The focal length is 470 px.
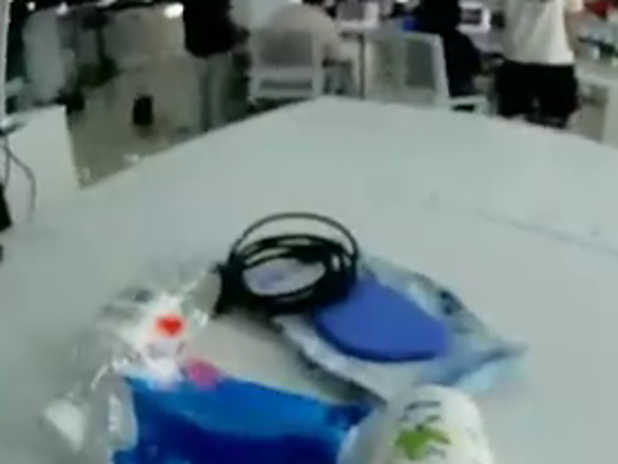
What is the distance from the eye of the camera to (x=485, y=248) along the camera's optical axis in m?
0.437

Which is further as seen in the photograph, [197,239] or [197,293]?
[197,239]

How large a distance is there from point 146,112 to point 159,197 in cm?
456.8

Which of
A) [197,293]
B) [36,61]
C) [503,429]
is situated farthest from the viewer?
[36,61]

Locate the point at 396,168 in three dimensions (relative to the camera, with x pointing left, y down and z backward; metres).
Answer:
(-0.121, -0.093, -0.663)

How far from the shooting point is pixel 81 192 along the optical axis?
681 millimetres

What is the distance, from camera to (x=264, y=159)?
733 mm

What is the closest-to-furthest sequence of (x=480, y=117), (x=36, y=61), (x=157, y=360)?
1. (x=157, y=360)
2. (x=480, y=117)
3. (x=36, y=61)

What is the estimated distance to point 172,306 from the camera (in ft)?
0.970

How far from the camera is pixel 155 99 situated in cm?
465.0

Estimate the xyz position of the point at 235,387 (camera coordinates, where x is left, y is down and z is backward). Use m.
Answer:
(0.044, 0.089, -0.263)

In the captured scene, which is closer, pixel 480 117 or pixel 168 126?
pixel 480 117

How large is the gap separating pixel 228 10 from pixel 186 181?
313.0 cm

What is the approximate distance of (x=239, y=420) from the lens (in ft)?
0.750

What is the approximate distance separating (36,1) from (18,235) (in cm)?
512.8

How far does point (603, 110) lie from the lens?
2.562 metres

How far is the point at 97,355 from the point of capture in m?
0.253

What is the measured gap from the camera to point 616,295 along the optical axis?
14.06 inches

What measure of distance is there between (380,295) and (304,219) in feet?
0.597

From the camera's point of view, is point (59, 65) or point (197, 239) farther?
point (59, 65)

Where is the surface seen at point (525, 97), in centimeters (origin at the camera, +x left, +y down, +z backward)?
(-116.2, -80.8, -238.1)

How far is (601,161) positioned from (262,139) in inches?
24.58

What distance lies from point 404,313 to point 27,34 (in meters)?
5.458
